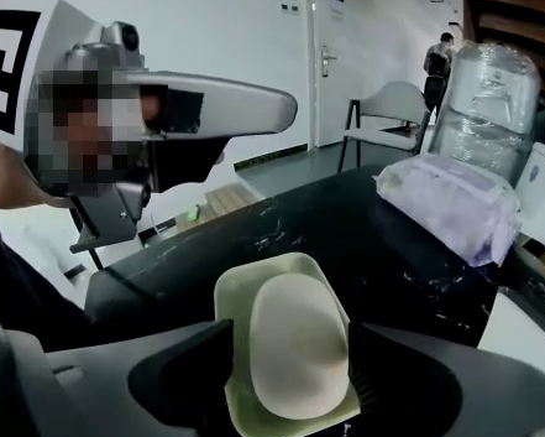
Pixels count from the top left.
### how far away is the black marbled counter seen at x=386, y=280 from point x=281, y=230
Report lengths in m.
0.124 meters.

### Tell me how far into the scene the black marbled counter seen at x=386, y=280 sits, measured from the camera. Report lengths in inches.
5.9 inches.

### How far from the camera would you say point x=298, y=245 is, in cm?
19.6 centimeters.

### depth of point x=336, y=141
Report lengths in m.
2.301 meters.

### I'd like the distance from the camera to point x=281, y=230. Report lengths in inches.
8.5 inches.

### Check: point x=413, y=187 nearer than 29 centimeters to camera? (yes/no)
Yes.

